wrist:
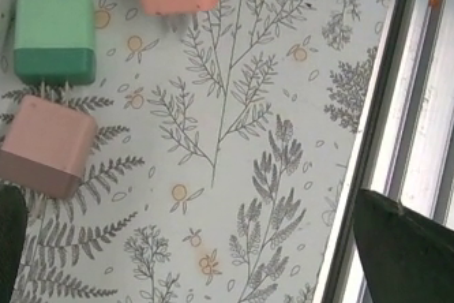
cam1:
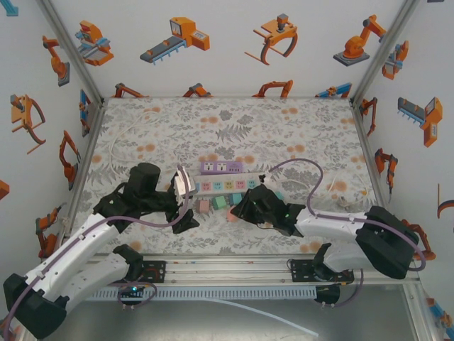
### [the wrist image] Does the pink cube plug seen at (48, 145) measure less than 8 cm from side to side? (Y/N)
Y.

